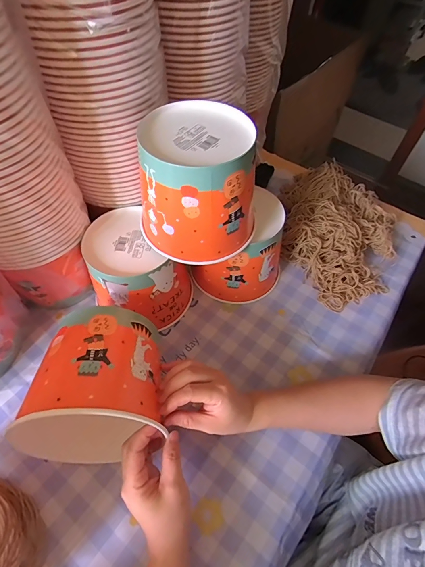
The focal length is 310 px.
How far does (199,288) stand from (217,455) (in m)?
0.26

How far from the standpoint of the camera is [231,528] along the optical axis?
36.4cm

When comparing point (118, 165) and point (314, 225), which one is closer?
point (118, 165)

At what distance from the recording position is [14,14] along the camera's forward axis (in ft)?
0.88

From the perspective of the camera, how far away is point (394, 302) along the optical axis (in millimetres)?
555

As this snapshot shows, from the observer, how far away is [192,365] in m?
0.35

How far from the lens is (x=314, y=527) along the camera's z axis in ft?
1.52

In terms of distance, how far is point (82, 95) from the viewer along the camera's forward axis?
0.33 meters

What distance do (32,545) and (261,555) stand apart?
0.26 metres

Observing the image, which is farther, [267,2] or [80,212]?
[267,2]

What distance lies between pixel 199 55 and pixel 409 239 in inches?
20.86

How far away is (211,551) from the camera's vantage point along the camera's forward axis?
0.35 metres

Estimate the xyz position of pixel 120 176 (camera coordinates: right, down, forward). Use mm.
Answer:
(-126, -147, 427)

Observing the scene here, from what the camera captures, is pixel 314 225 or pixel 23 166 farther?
pixel 314 225

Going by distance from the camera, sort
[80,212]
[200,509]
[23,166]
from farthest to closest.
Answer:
[80,212], [200,509], [23,166]

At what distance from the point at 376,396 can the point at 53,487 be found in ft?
1.36

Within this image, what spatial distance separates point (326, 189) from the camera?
2.033ft

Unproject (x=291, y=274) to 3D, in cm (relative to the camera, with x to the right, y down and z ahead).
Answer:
(14.5, -1.6, 57.2)

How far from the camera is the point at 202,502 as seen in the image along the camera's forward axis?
37.9cm

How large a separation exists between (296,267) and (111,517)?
454 mm

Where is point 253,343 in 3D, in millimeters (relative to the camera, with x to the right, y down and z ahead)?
(65, 95, 495)

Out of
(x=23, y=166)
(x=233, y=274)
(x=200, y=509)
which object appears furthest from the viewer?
(x=233, y=274)

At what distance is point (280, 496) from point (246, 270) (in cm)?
29.6
